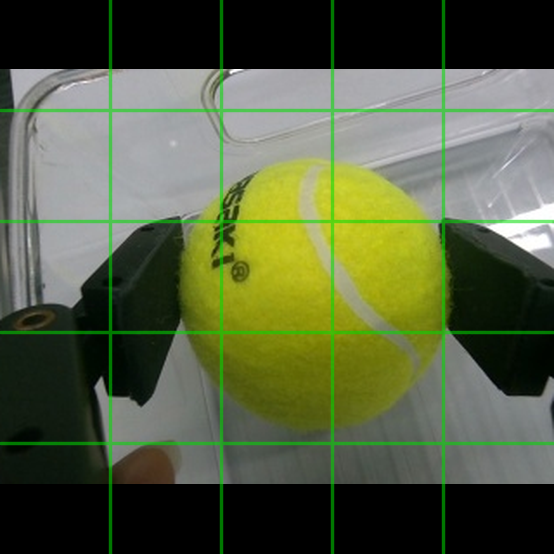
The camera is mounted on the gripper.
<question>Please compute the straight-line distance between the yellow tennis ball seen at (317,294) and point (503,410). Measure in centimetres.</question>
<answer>9.1 cm</answer>
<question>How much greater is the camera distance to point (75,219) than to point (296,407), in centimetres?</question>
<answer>8.0 cm</answer>
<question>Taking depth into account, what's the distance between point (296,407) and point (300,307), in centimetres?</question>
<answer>2.3 cm</answer>
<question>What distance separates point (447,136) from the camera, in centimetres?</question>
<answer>13.8 cm</answer>
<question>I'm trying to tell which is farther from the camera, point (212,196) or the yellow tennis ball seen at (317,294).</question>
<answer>Point (212,196)</answer>
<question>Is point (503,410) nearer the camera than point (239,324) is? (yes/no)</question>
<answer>No</answer>
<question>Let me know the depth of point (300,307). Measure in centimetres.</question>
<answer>6.3 cm</answer>
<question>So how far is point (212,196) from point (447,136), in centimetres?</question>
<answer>9.2 cm</answer>
